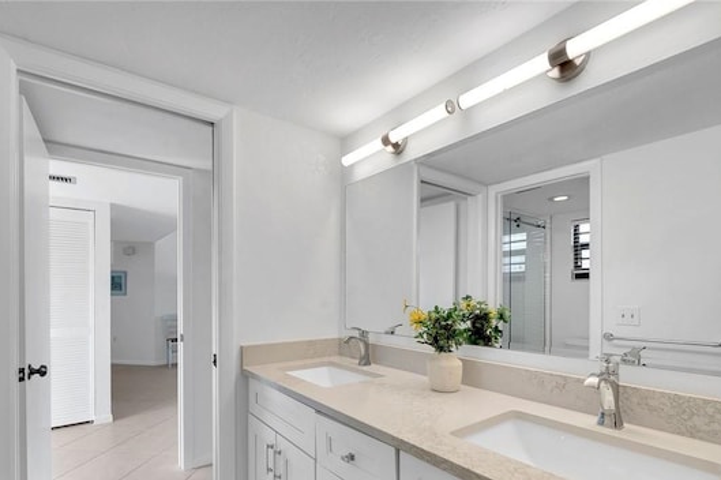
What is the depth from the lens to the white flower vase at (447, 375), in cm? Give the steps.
Edge pixels: (444, 353), (444, 392)
Real span across the line of sight ≈ 14.7 cm
Span in the image = 392 − 353 = 39 px
Focal length ≈ 380 px
Depth = focal length × real span ÷ span in the image = 380 × 14.7 ÷ 39 = 143.2 cm
